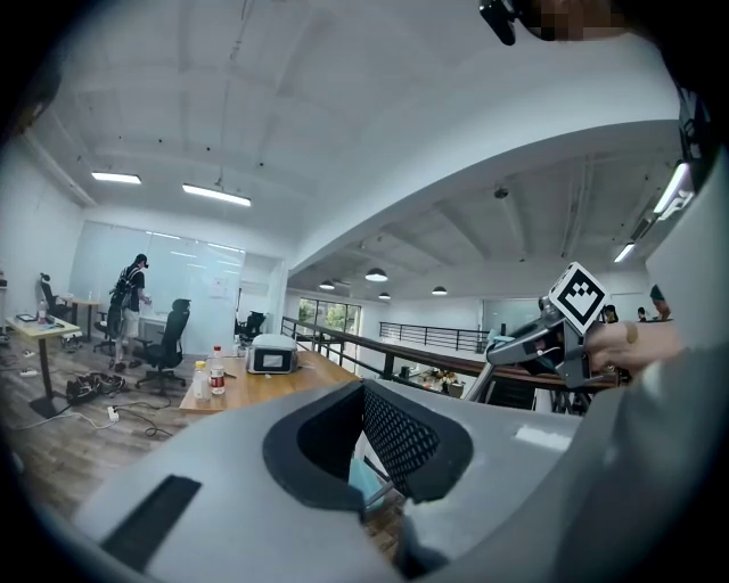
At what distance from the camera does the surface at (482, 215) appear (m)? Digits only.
3.140
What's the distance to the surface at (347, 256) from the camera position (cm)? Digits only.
598.5
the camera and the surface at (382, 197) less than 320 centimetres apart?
yes
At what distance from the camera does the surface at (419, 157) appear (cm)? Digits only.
121.5
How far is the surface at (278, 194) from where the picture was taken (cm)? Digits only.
330.6
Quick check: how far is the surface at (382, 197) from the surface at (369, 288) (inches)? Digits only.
235.8
